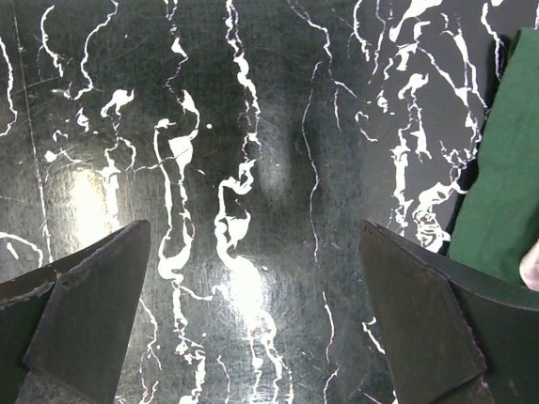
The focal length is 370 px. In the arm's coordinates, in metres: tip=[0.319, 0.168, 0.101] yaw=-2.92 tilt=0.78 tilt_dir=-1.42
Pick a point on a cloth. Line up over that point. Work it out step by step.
Cloth: pixel (506, 211)
Going straight down, the gripper lands at: (243, 199)
Offset right in the image ~ 0.180 m
Offset up in the image ~ -0.011 m
Image right, in the arm's axes = (cos(yaw), sin(yaw)) = (cos(-2.92), sin(-2.92)) = (-0.976, -0.220)
Image up, in the arm's axes = (-sin(yaw), cos(yaw)) = (0.220, -0.976)
Move = offset right * image right + offset up * image up = 0.180 * (-0.976, -0.220) + (-0.011) * (0.220, -0.976) = (-0.178, -0.029) m
New position = tip + move = (0.319, 0.168) + (-0.178, -0.029) = (0.141, 0.139) m
Distance to move = sqrt((-0.178)**2 + (-0.029)**2) = 0.180 m
Lined up before moving (within 0.02 m)? 0.180 >= 0.02, so no
